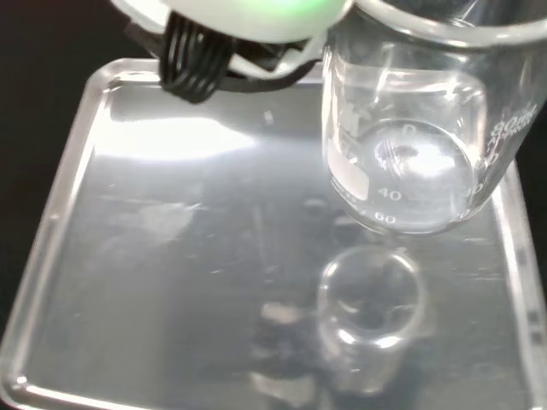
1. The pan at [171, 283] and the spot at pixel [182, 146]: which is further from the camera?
The spot at pixel [182, 146] is more distant.
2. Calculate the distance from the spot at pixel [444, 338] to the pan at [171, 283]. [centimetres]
It's about 14.8 centimetres.
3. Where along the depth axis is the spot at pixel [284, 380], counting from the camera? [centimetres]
Looks like 26.1 centimetres.
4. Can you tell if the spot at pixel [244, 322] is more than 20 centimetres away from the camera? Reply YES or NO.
YES
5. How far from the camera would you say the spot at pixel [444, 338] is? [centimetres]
Estimated at 26.7 centimetres.
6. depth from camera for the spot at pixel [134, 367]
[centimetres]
It's 26.9 centimetres away.
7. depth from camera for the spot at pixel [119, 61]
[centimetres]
Depth: 37.2 centimetres.
